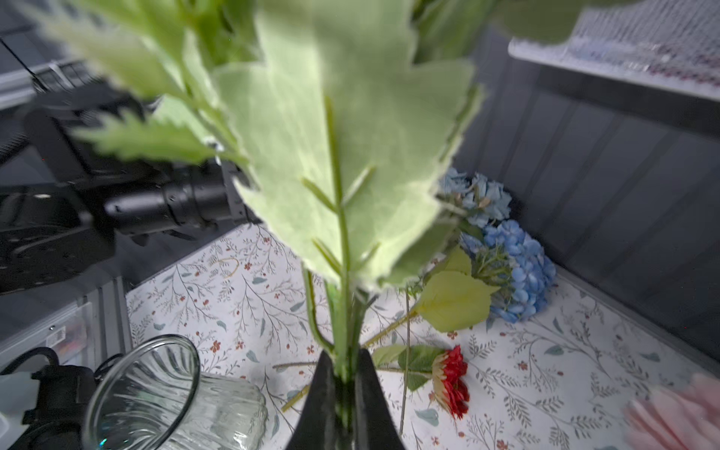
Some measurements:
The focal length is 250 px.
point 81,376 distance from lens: 0.34 m
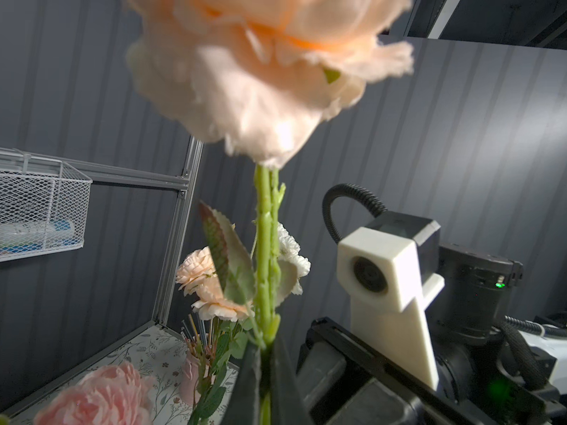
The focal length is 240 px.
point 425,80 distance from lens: 0.61 m
